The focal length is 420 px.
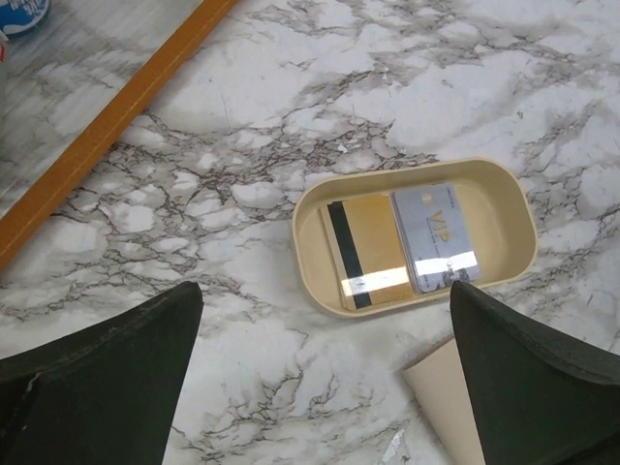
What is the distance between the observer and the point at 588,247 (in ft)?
1.201

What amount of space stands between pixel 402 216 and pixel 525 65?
225 mm

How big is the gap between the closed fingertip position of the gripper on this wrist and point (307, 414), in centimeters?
19.0

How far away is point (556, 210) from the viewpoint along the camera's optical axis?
1.219 ft

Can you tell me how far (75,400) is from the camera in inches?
3.21

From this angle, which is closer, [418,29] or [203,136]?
[203,136]

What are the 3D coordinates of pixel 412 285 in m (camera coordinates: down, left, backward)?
(0.042, -0.082, -0.329)

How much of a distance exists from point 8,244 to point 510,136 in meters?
0.413

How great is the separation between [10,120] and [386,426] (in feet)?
1.195

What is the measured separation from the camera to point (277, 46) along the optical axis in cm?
38.0

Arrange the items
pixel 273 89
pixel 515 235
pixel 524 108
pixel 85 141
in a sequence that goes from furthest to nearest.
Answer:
pixel 524 108 → pixel 273 89 → pixel 515 235 → pixel 85 141

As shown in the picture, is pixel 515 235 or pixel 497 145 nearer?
pixel 515 235

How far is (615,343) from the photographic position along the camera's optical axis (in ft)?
1.132

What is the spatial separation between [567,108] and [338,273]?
0.296m

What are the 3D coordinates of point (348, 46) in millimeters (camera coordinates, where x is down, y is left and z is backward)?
(-174, -36, -390)

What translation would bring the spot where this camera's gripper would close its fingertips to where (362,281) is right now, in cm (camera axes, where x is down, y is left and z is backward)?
(1.7, -3.6, -17.6)

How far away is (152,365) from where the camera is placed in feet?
0.368

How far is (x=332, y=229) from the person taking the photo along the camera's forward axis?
0.333 m

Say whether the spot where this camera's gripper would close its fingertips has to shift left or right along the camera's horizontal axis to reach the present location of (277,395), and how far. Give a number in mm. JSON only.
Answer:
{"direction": "left", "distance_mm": 28}

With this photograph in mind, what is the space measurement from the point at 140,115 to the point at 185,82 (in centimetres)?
4.6

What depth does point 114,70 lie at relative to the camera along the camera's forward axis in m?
0.355

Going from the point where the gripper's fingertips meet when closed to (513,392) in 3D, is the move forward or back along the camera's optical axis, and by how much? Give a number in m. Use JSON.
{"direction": "back", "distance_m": 0.058}

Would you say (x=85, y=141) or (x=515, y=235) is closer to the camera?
(x=85, y=141)

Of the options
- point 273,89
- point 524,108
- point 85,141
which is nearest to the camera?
point 85,141

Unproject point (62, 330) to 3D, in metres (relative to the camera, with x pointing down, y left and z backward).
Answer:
(0.068, 0.169, -0.301)

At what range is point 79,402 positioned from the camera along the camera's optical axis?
8.3 cm
